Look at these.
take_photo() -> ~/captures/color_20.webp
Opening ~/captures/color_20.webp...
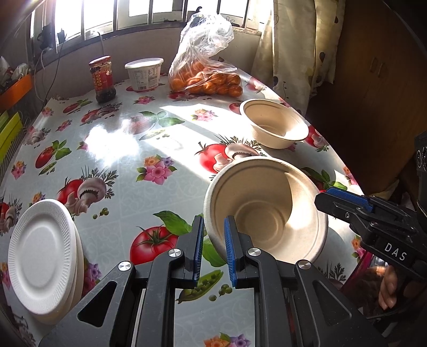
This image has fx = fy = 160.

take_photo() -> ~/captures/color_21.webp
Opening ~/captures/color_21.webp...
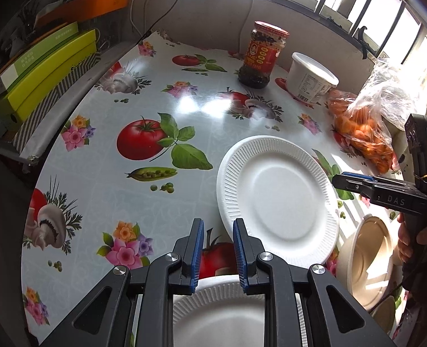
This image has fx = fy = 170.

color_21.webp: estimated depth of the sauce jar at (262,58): 25.2cm
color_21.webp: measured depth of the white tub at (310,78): 26.9cm
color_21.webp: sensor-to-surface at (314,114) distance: 31.6cm
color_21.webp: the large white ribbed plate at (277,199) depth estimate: 19.4cm
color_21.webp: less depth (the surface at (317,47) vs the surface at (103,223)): the surface at (103,223)
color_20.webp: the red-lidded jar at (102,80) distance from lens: 31.3cm
